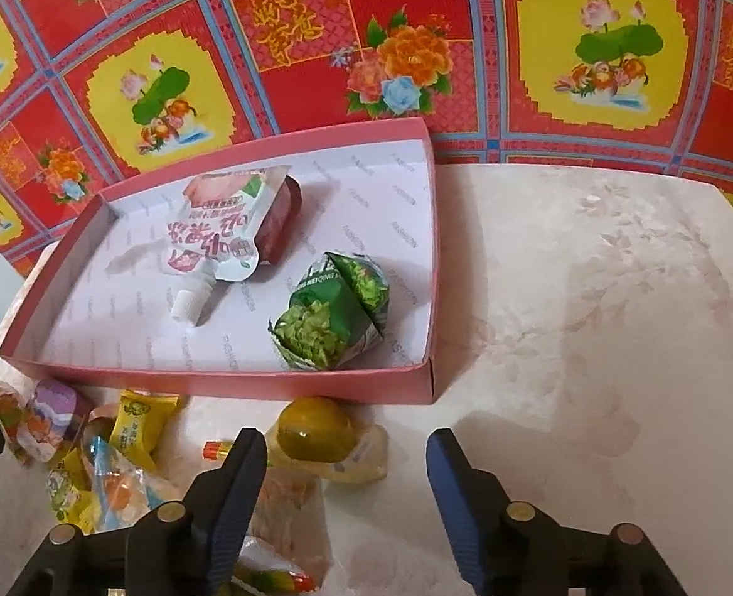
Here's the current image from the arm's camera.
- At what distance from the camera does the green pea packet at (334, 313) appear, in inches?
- 5.2 inches
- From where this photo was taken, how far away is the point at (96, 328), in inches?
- 8.1 inches
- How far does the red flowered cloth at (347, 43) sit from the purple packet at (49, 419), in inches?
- 10.6 inches
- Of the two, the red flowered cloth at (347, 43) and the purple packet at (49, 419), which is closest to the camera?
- the purple packet
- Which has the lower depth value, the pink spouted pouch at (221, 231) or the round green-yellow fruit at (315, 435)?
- the round green-yellow fruit
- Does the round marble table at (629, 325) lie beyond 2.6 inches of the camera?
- yes
